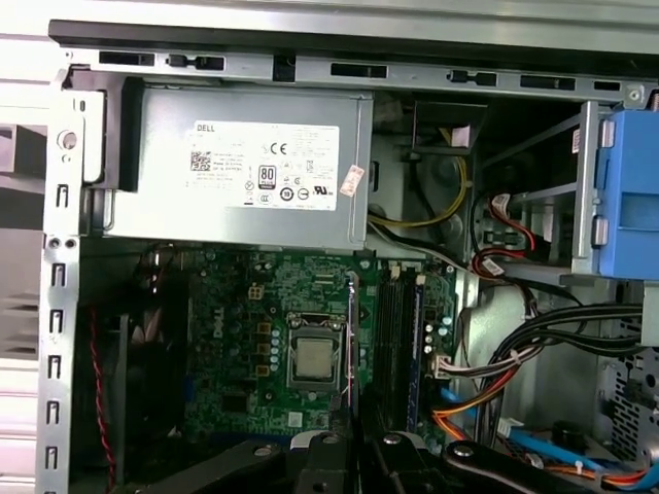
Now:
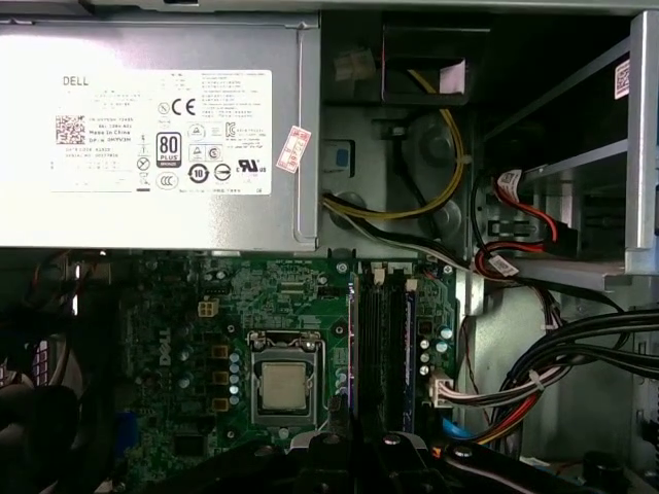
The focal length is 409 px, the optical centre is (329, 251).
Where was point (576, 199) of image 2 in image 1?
[556, 216]
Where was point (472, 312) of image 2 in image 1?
[468, 304]
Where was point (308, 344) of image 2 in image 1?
[335, 325]
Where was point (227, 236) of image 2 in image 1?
[303, 237]
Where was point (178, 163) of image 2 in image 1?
[273, 186]
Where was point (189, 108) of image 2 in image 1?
[282, 149]
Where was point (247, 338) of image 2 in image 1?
[286, 317]
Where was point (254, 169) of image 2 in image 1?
[325, 193]
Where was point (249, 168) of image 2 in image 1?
[321, 192]
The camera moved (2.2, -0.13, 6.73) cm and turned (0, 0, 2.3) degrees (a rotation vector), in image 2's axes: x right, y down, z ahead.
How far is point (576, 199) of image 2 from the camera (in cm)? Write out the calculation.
Same point in image 1: (556, 216)
Lens distortion: small
Without the rotation = (556, 216) rotated by (0, 0, -2.3) degrees = (554, 207)
Parallax in x = 554 - 576 = -22 px
Pixels from centre = 554 - 329 = 225 px
Depth = (focal length * move right - pixels from centre * move ahead) / parallax = (409 * 2.2 - 225 * 6.73) / (-22) = (899.8 - 1514.25) / (-22) = -614.45 / (-22) = 27.9 cm
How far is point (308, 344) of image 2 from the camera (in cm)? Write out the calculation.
Same point in image 1: (335, 325)
Lens distortion: small
Without the rotation = (335, 325) rotated by (0, 0, -2.3) degrees = (338, 325)
Parallax in x = 338 - 308 = 30 px
Pixels from centre = 338 - 329 = 9 px
Depth = (focal length * move right - pixels from centre * move ahead) / parallax = (409 * 2.2 - 9 * 6.73) / 30 = (899.8 - 60.57) / 30 = 839.23 / 30 = 28.0 cm
